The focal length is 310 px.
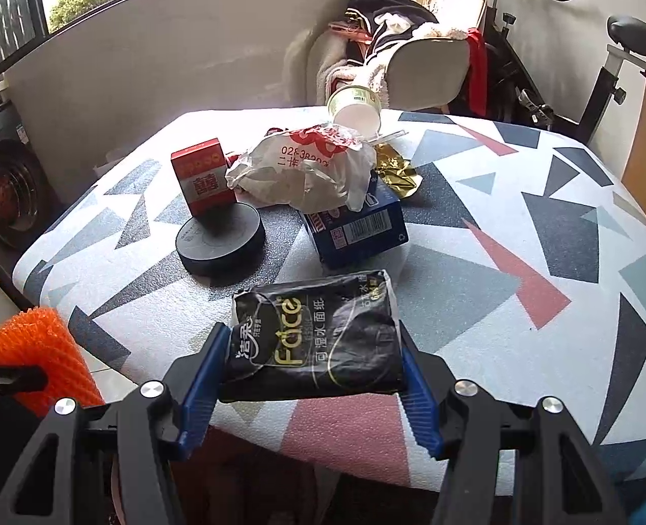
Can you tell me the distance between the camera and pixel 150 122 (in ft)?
3.612

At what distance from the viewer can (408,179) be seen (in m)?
0.333

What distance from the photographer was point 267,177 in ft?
0.832

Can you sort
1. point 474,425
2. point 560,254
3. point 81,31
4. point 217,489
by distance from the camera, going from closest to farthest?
1. point 474,425
2. point 560,254
3. point 217,489
4. point 81,31

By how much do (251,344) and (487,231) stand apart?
0.268 metres

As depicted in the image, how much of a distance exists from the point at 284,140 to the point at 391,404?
220 millimetres

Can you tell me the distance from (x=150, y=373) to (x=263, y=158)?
0.671 feet

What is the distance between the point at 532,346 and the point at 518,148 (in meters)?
0.361

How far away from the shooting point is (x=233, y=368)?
100 mm

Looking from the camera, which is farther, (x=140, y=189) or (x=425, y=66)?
(x=425, y=66)

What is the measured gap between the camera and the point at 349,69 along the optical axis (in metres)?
0.931

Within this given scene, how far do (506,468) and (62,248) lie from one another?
569 mm

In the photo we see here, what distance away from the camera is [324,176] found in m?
0.242

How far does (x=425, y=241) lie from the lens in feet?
0.934

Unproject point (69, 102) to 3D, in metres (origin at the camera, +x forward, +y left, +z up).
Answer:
(0.872, 1.076, 0.674)

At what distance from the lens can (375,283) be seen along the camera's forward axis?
117 mm

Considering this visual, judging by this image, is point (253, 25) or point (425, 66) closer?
point (425, 66)

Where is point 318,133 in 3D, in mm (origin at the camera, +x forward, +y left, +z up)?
(247, 3, 107)

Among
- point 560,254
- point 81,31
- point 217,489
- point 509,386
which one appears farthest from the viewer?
point 81,31

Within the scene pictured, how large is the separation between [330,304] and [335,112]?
1.238 feet

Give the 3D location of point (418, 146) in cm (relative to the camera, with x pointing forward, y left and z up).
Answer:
(42.7, -14.3, 17.0)

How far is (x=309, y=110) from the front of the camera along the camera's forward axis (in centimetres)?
59.1
